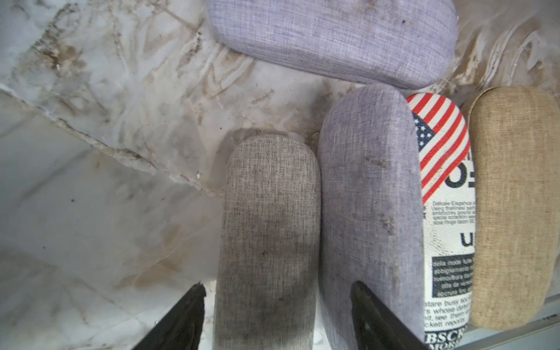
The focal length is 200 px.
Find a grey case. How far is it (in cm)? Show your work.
Position in the image: (269, 227)
Opposite edges: (221, 240), (319, 247)
Size in the image = sqrt((319 - 221)^2 + (247 - 240)^2) = 98 px
Actual size ≈ 5.5 cm
Depth = focal length * actual size / size in the image = 200 * 5.5 / 98 = 11.2 cm
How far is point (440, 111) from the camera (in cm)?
12.2
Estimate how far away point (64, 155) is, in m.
0.127
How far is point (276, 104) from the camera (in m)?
0.141
